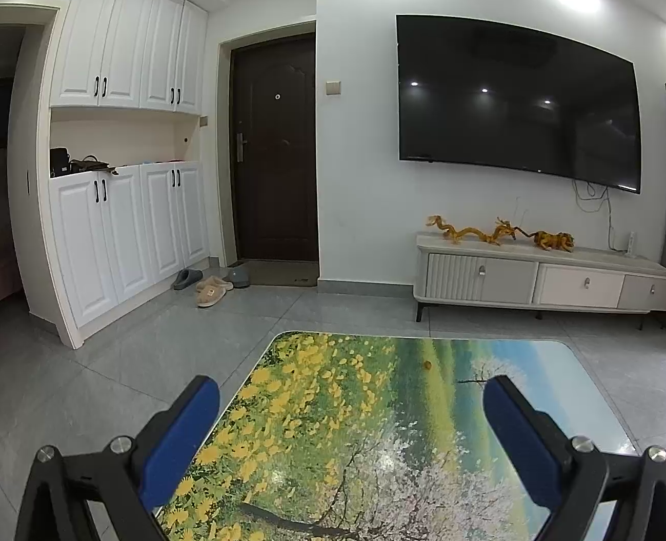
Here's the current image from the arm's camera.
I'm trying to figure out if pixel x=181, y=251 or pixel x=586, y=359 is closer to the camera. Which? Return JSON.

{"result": "pixel x=586, y=359"}

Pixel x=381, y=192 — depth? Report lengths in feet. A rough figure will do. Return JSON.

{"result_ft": 6}

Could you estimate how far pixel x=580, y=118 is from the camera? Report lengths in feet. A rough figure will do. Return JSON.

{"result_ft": 4}

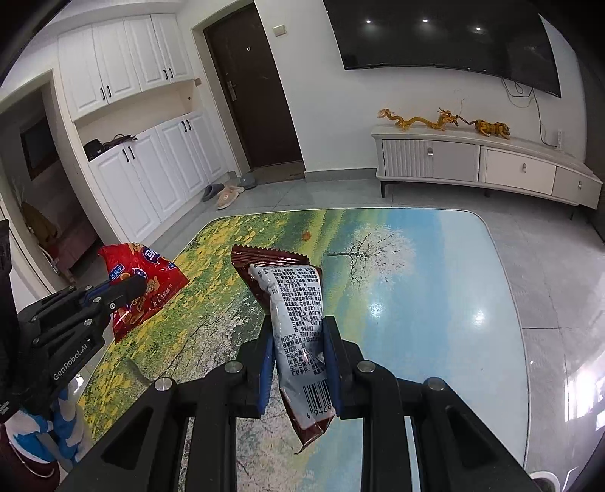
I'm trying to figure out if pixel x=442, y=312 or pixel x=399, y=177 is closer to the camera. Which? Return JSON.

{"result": "pixel x=442, y=312"}

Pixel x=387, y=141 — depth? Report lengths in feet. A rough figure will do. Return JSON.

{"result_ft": 4}

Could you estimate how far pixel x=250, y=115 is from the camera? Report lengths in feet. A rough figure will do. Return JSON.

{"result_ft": 7}

